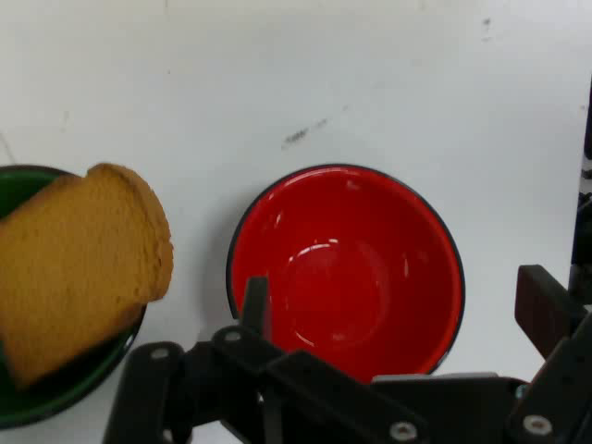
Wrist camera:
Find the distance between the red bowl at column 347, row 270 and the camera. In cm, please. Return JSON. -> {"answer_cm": 42.6}
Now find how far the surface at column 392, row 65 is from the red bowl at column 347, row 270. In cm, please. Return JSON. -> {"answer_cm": 20.3}
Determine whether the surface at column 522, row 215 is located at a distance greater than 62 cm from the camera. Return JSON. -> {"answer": false}
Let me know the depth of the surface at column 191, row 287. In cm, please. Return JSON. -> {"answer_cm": 41.4}
